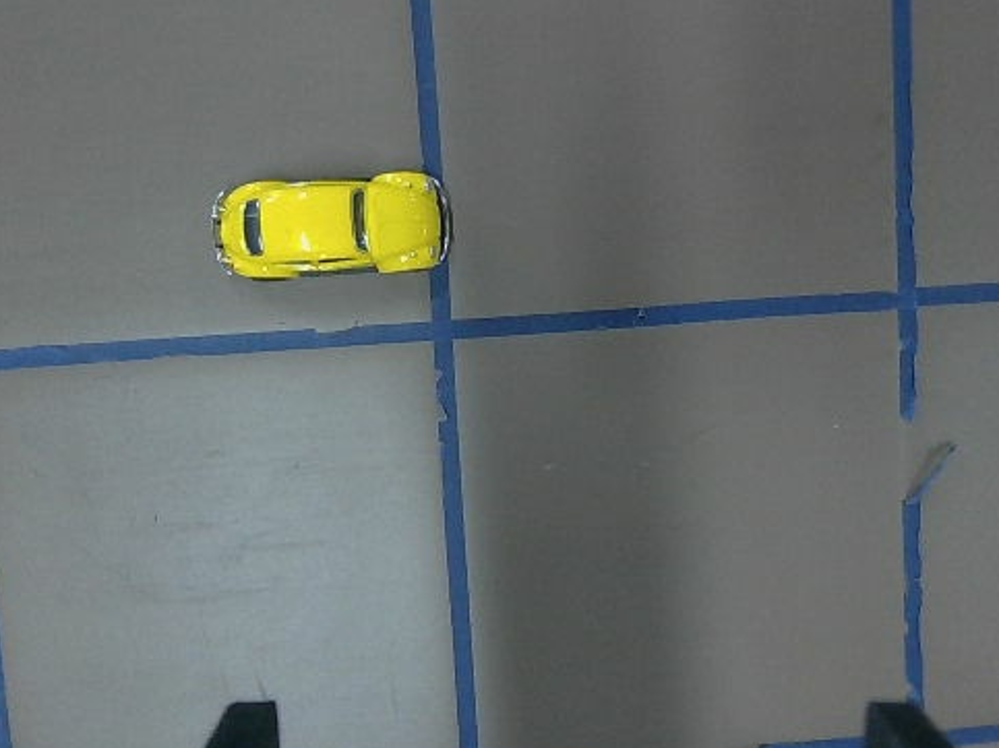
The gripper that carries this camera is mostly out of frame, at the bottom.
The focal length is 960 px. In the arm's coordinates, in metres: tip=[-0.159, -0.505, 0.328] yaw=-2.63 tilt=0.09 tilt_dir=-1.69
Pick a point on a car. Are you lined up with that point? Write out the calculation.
Car: pixel (334, 226)
Spot straight below the gripper: (485, 467)
Error right in the picture ~ -0.069 m
Error up in the picture ~ 0.119 m
Picture right, in the arm's axes = (cos(yaw), sin(yaw)) = (cos(-2.63), sin(-2.63)) = (-0.872, -0.490)
Picture up, in the arm's axes = (-sin(yaw), cos(yaw)) = (0.490, -0.872)
Move = error right * picture right + error up * picture up = -0.069 * (-0.872, -0.490) + 0.119 * (0.490, -0.872) = (0.118, -0.070) m
New position = tip + move = (-0.159, -0.505) + (0.118, -0.070) = (-0.041, -0.575) m
Distance to move = sqrt(0.118**2 + (-0.070)**2) = 0.137 m
Lined up (within 0.02 m)? 0.137 >= 0.02, so no
